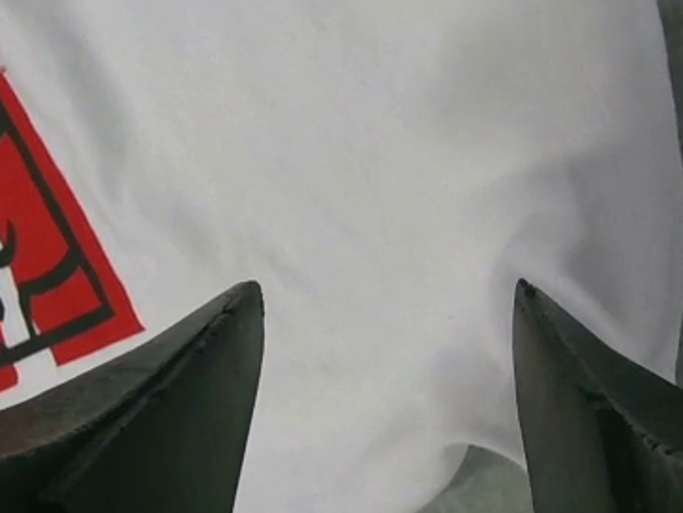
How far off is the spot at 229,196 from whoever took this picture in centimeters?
23.5 centimetres.
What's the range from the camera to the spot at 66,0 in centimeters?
24.2 centimetres.
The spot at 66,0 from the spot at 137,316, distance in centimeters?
11.3 centimetres.
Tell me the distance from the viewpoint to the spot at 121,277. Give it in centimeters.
27.9 centimetres.
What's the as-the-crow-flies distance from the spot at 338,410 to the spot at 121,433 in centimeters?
16.7 centimetres.
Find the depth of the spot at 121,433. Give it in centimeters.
8.3 centimetres.
